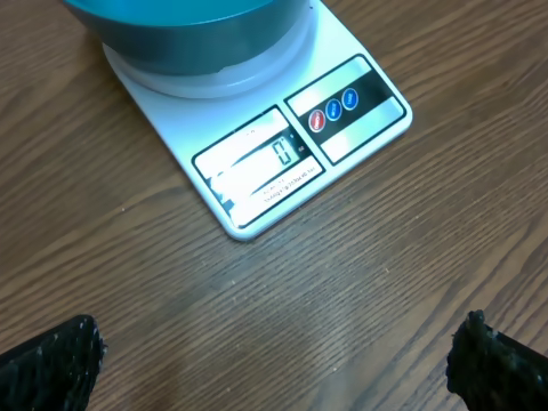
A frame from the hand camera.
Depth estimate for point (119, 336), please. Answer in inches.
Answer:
Its depth is about 8.8 inches.
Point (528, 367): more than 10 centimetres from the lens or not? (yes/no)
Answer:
no
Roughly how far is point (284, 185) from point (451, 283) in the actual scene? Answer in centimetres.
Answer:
About 12.4 centimetres, straight-line.
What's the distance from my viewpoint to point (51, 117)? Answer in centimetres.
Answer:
Looks like 26.6 centimetres.
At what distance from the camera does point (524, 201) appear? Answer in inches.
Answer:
Close to 9.9 inches.
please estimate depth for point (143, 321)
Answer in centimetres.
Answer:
Approximately 22.6 centimetres.
